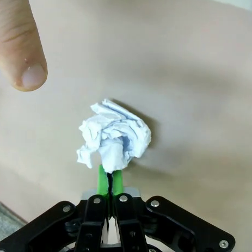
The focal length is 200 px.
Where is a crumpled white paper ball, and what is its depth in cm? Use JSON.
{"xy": [114, 134], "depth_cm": 14.2}
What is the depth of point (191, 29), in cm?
13.5
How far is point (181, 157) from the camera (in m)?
0.147
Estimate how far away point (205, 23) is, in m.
0.130
